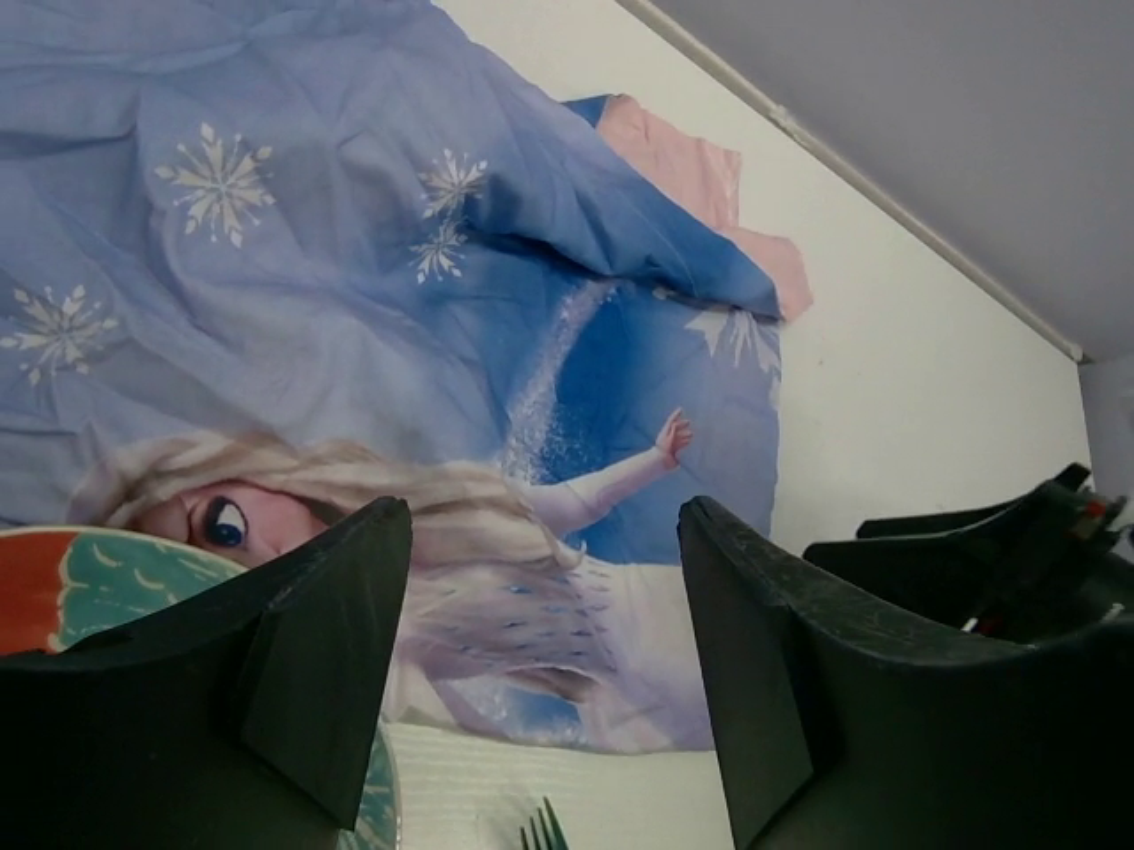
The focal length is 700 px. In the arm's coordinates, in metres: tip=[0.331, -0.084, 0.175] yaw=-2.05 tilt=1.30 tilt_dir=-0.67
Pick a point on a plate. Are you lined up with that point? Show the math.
Plate: pixel (73, 583)
Going straight down, the gripper lands at: (336, 592)
Offset right in the picture ≈ -0.087 m
Offset up in the picture ≈ -0.004 m
Picture right, in the arm's axes = (cos(yaw), sin(yaw)) = (cos(-2.05), sin(-2.05)) = (-0.461, -0.887)
Picture up, in the arm's axes = (-sin(yaw), cos(yaw)) = (0.887, -0.461)
Move = offset right · picture right + offset up · picture up = -0.087 · (-0.461, -0.887) + (-0.004) · (0.887, -0.461) = (0.037, 0.079) m
Target = tip + move = (0.331, -0.084) + (0.037, 0.079) = (0.368, -0.005) m
Length of the move = √(0.037² + 0.079²) = 0.087 m
Lined up (within 0.02 m)? 0.087 ≥ 0.02, so no
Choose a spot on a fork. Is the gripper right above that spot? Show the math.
Fork: pixel (550, 822)
Going straight down, the gripper lands at: (336, 592)
Offset right in the picture ≈ 0.103 m
Offset up in the picture ≈ -0.092 m
Picture right, in the arm's axes = (cos(yaw), sin(yaw)) = (cos(-2.05), sin(-2.05)) = (-0.461, -0.887)
Picture up, in the arm's axes = (-sin(yaw), cos(yaw)) = (0.887, -0.461)
Move = offset right · picture right + offset up · picture up = 0.103 · (-0.461, -0.887) + (-0.092) · (0.887, -0.461) = (-0.129, -0.049) m
Target = tip + move = (0.331, -0.084) + (-0.129, -0.049) = (0.202, -0.133) m
Length of the move = √((-0.129)² + (-0.049)²) = 0.138 m
Lined up (within 0.02 m)? 0.138 ≥ 0.02, so no
